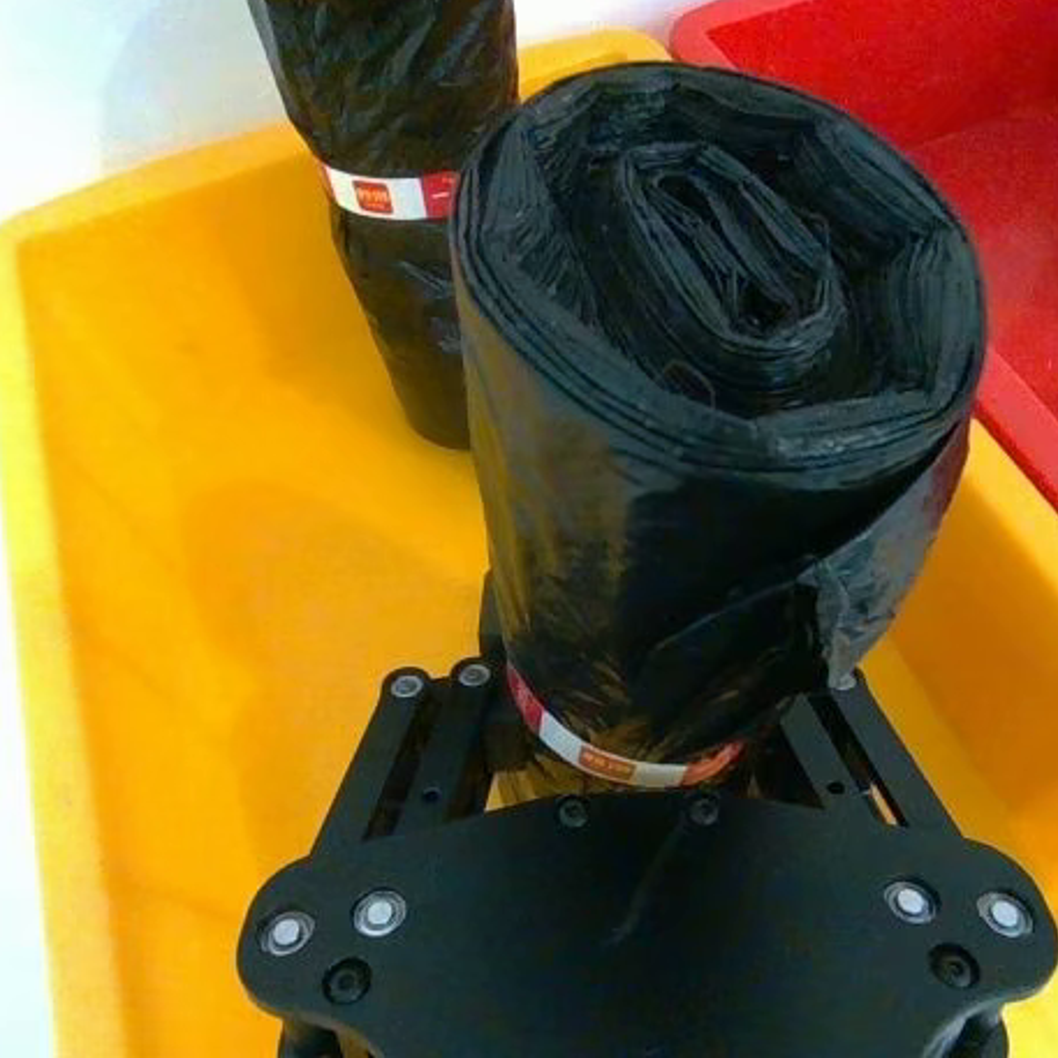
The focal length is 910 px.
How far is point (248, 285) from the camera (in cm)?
25.2
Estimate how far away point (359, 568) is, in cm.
23.8
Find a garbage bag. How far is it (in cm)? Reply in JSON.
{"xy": [721, 295], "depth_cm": 8.7}
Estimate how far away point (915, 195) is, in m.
0.09
